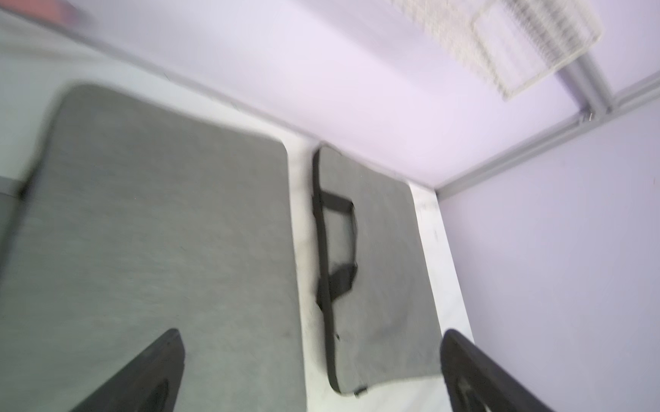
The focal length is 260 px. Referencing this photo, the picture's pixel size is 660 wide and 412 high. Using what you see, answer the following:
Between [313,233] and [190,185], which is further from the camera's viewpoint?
[313,233]

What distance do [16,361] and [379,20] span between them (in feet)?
1.751

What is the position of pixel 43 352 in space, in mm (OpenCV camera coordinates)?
(-224, 107, 190)

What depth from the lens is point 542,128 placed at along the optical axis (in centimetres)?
65.6

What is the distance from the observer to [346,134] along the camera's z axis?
1.948 ft

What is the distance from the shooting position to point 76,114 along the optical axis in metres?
0.264

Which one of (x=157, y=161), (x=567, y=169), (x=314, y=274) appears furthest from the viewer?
(x=567, y=169)

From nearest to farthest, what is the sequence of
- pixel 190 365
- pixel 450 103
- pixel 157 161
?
pixel 190 365, pixel 157 161, pixel 450 103

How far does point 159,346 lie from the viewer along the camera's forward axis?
0.079m

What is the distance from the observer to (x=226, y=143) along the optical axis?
0.370 m

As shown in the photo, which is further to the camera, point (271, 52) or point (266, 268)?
point (271, 52)

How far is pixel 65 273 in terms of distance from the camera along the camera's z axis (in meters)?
0.210

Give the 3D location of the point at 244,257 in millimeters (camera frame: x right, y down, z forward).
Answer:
(-110, 61, 321)

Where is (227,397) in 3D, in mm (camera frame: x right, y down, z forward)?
(-106, 186, 264)

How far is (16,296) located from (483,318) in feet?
2.844

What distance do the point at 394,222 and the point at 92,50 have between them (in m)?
0.595

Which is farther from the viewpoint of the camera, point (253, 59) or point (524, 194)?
point (524, 194)

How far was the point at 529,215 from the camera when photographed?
2.221 ft

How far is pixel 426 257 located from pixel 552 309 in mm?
288

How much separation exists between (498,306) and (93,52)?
967 millimetres

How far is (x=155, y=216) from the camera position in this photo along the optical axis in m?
0.271

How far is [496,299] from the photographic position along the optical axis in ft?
2.294

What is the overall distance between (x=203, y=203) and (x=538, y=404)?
1.068ft
